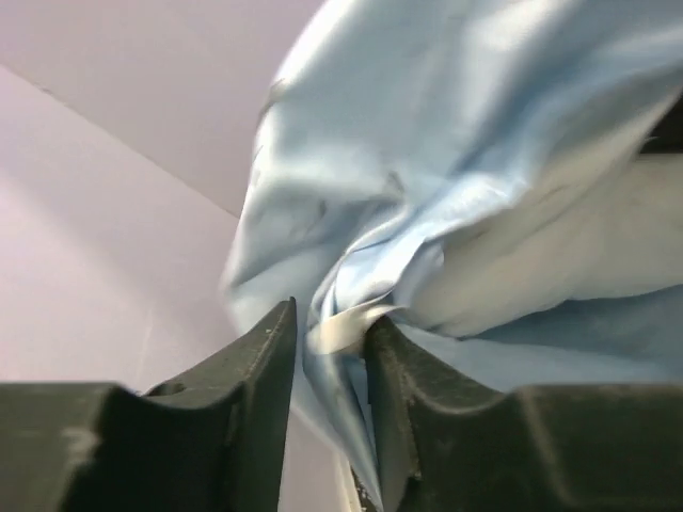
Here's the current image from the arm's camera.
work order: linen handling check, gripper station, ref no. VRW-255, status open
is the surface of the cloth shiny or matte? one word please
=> shiny
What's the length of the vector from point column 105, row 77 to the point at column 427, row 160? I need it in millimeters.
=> around 591 mm
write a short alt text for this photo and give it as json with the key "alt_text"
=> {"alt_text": "dark gripper fingers pinching a bunched-up piece of pale blue, shiny fabric"}
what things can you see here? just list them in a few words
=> pale blue cloth, two dark gripper fingers, plain light background
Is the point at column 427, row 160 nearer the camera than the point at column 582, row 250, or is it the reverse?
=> the point at column 427, row 160
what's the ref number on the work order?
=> the ref number is VRW-255.
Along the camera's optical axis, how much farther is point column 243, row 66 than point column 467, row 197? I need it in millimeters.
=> around 467 mm
